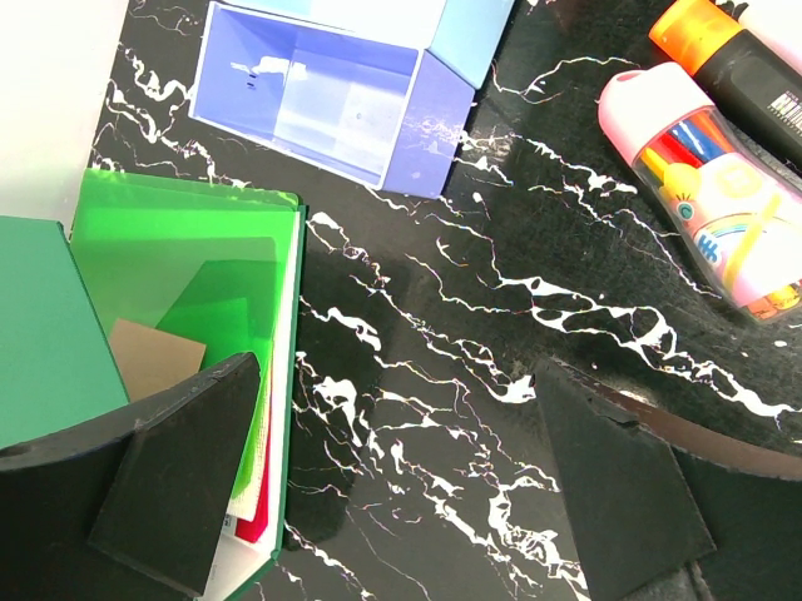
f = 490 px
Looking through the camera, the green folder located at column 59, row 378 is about 236mm away.
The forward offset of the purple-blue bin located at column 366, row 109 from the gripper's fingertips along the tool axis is 244mm.
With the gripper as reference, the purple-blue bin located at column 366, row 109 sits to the left.
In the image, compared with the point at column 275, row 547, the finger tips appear higher.
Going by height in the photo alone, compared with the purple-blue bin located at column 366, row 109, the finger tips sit lower.
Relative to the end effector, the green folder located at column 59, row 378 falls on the left.
